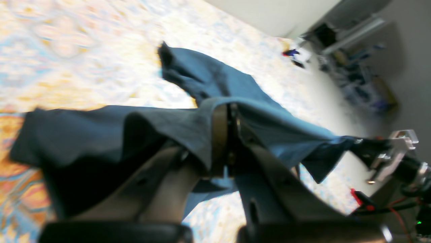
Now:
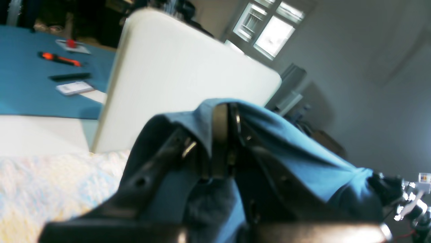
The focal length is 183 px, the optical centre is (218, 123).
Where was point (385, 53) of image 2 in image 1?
out of view
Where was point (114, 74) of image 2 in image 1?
out of view
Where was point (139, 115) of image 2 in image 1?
out of view
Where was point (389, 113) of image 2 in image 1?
out of view
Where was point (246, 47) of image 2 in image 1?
out of view
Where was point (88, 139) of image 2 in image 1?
out of view
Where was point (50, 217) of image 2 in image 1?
[117, 0]
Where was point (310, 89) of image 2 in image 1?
[390, 25]
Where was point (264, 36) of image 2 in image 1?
out of view
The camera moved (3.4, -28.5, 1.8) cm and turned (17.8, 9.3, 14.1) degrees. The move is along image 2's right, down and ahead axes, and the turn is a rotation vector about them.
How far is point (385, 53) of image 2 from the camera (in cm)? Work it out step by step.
Match in image 1: out of view, so can't triangulate
Depth by eye ≈ 197.2 cm
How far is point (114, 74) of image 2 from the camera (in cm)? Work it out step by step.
Match in image 1: out of view, so can't triangulate
Depth by eye ≈ 44.4 cm
